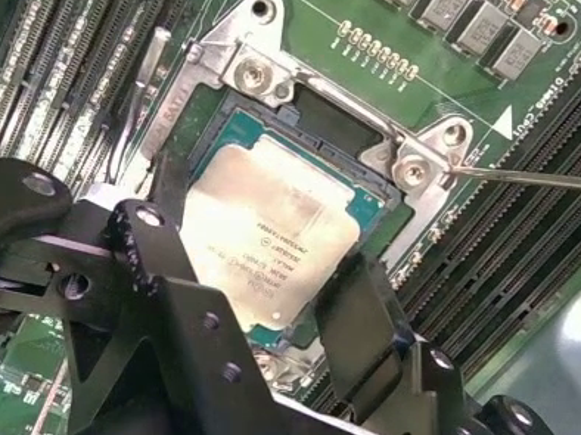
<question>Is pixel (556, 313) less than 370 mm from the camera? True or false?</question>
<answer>True.</answer>
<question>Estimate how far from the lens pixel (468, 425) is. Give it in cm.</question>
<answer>9.8 cm.</answer>
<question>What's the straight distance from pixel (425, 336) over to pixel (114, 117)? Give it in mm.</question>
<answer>108 mm.</answer>
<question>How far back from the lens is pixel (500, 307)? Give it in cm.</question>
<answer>17.5 cm.</answer>
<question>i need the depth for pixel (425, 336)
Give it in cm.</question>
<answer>17.6 cm.</answer>
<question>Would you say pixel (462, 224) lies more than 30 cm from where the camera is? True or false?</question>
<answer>False.</answer>
